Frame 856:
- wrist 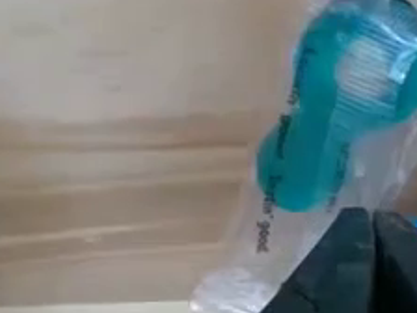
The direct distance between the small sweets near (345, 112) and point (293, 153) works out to 1.8 centimeters.
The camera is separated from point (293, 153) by 16.7 centimeters.
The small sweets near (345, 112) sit 16.2 centimeters from the camera.
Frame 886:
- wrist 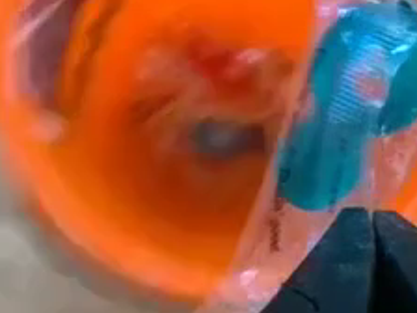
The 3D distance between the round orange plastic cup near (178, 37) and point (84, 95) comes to 6.1 centimeters.
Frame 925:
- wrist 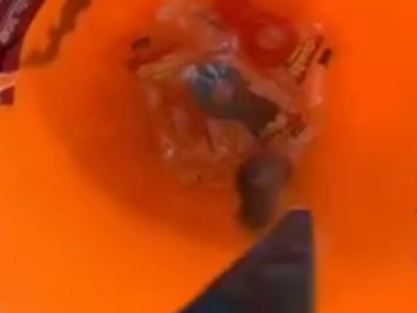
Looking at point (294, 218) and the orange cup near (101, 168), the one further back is the orange cup near (101, 168).
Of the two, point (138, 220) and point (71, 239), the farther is point (138, 220).
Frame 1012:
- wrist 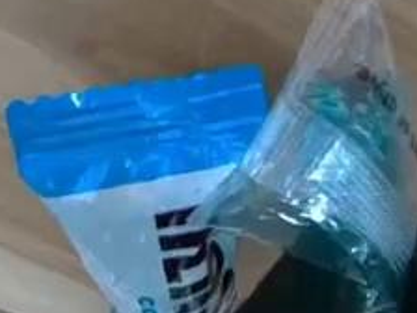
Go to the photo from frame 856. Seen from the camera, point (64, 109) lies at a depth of 17.4 centimeters.
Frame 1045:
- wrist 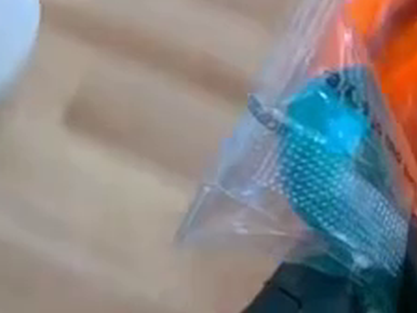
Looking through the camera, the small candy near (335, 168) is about 8.7 centimeters away.
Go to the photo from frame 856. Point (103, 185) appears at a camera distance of 17.7 centimeters.
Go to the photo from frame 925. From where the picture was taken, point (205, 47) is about 26.7 centimeters away.
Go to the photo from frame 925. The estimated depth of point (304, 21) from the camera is 25.9 centimeters.
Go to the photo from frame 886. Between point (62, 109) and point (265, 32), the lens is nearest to point (62, 109).
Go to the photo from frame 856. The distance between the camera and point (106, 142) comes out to 17.4 centimeters.
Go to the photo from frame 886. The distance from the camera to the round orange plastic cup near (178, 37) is 31.7 centimeters.
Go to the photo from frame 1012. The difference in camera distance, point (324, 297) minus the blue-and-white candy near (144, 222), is -2.0 centimeters.
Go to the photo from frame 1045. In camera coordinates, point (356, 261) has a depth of 8.0 centimeters.
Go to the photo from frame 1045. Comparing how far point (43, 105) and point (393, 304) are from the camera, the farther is point (43, 105).
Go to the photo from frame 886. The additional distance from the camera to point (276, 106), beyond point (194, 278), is 13.3 centimeters.
